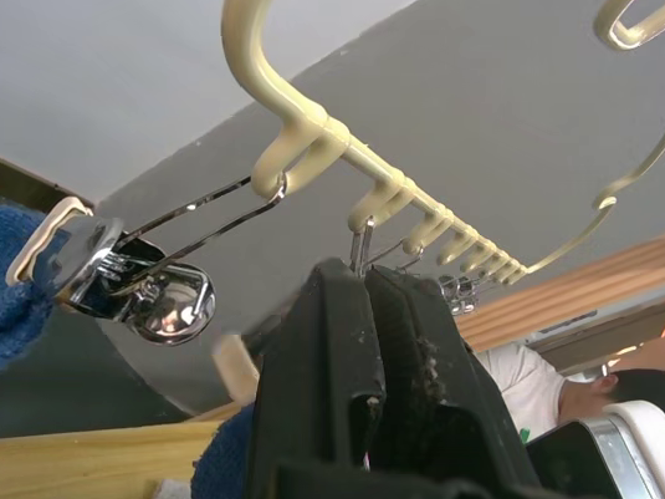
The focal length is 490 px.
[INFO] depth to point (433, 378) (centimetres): 7
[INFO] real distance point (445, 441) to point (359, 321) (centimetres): 2
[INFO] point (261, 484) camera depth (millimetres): 60
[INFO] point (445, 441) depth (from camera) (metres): 0.06
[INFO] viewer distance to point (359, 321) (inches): 3
